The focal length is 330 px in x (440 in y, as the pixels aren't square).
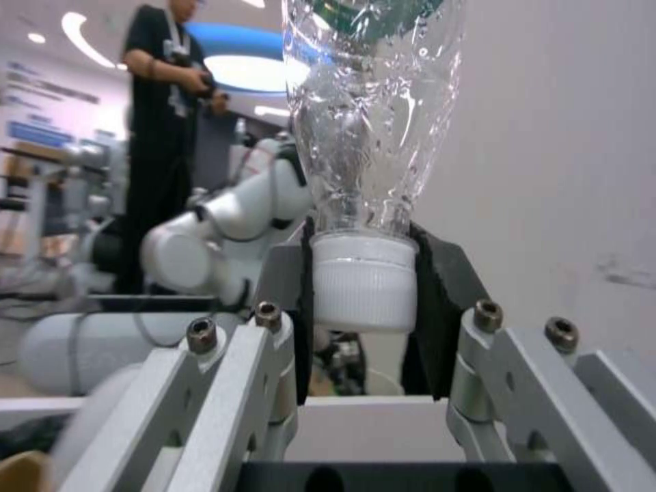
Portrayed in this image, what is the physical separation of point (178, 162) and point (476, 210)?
5.281 feet

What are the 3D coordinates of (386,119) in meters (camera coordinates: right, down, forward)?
(0.019, -0.031, 0.107)

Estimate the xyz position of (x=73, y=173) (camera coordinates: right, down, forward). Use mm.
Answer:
(-1612, -349, 2103)

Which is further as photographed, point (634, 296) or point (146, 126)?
point (146, 126)

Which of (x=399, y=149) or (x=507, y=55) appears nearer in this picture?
(x=399, y=149)

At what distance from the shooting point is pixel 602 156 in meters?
0.749

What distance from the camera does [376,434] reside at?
629 millimetres

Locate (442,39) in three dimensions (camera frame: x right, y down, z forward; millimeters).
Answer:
(38, -50, 107)

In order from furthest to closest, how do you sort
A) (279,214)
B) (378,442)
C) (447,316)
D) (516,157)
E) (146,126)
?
1. (146,126)
2. (516,157)
3. (279,214)
4. (378,442)
5. (447,316)

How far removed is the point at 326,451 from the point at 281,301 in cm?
56.3

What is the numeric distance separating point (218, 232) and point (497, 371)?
67.1 cm

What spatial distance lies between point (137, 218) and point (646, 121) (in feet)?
6.947

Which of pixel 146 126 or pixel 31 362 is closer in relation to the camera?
pixel 31 362

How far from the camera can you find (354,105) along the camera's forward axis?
0.351ft

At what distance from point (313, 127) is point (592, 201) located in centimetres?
89.6

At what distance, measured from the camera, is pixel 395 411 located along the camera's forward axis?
0.644 meters

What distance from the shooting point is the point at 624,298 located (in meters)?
0.683

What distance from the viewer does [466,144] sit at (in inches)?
45.35

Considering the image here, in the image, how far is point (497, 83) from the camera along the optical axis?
1.052 m

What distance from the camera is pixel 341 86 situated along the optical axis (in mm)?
108

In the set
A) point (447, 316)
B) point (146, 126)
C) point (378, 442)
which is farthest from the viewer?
point (146, 126)

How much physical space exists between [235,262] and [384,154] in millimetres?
648

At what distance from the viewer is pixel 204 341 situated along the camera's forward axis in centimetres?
8.2
